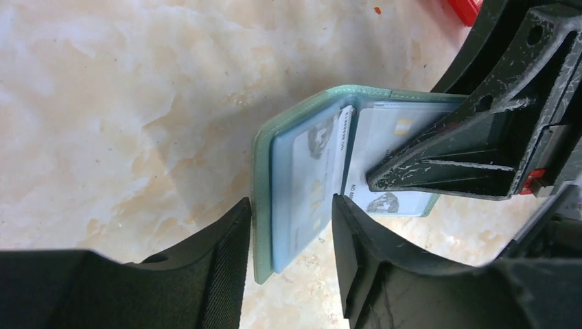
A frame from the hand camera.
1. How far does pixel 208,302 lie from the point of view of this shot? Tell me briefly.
Estimated at 7.6 cm.
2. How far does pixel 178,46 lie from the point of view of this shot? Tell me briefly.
Estimated at 16.6 cm.
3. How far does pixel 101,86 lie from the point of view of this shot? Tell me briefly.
Estimated at 14.9 cm.
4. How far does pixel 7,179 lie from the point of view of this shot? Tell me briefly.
Estimated at 13.5 cm.
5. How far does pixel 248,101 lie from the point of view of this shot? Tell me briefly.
Estimated at 18.9 cm.
